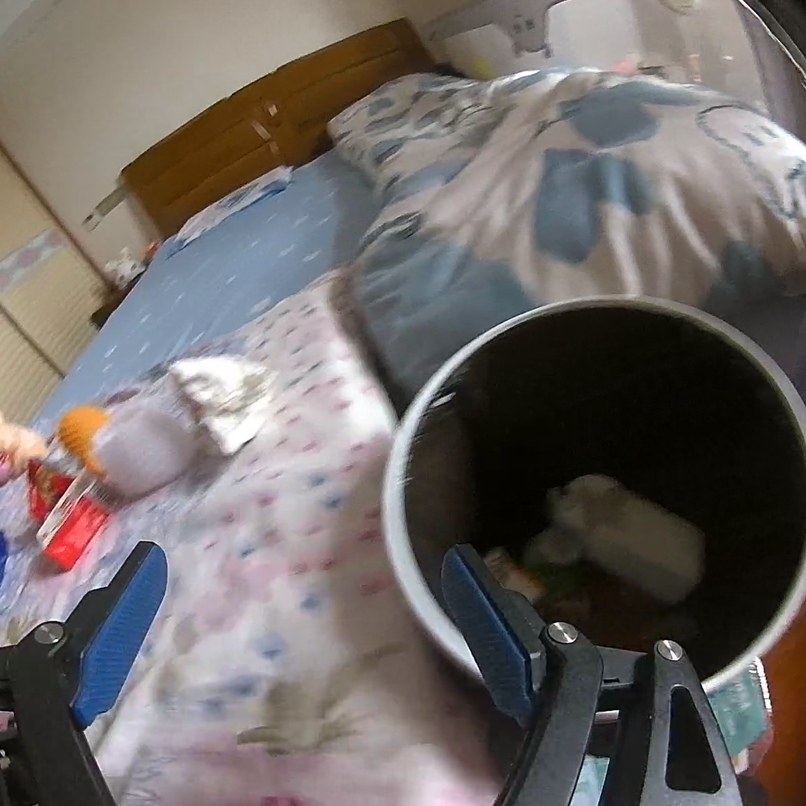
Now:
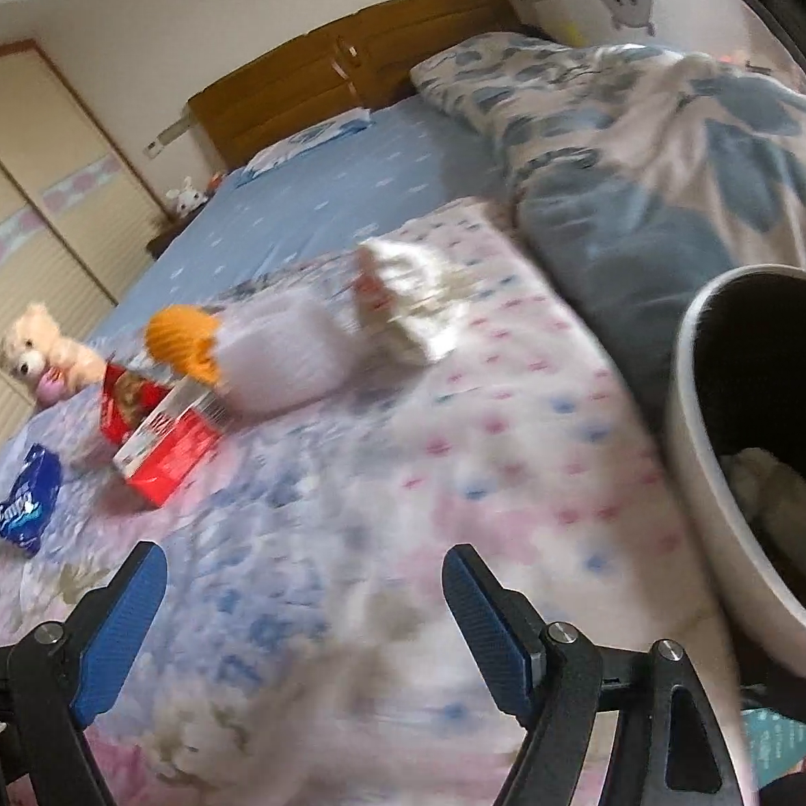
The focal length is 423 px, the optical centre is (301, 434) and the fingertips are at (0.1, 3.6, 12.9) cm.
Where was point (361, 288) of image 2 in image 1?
[183, 397]
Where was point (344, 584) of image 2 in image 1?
[164, 618]
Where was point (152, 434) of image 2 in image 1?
[60, 515]
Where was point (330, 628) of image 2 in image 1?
[153, 648]
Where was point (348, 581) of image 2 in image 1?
[166, 616]
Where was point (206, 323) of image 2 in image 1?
[99, 421]
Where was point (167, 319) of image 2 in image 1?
[72, 419]
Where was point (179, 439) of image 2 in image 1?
[78, 518]
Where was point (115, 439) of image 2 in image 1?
[40, 518]
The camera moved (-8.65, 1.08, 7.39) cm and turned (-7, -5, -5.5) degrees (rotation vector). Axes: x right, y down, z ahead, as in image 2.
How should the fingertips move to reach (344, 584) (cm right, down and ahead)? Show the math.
In image 1: (164, 618)
Lens distortion: too large to triangulate
Estimated depth ≈ 16.4 cm
Right of the camera ≈ 1.7 cm
Down from the camera ≈ 6.1 cm
From the fingertips = (right, down, depth) − fingertips = (1.7, 6.1, 16.4) − (0.1, 3.6, 12.9) = (1.6, 2.5, 3.5) cm
Would the fingertips close on that exact spot? no
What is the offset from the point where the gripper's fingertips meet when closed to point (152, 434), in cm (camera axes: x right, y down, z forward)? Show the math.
In image 1: (60, 515)
Lens distortion: too large to triangulate
Estimated depth ≈ 27.9 cm
Right of the camera ≈ -10.3 cm
Down from the camera ≈ 0.0 cm
From the fingertips = (right, down, depth) − fingertips = (-10.3, 0.0, 27.9) − (0.1, 3.6, 12.9) = (-10.4, -3.6, 15.0) cm
Would the fingertips close on that exact spot? no
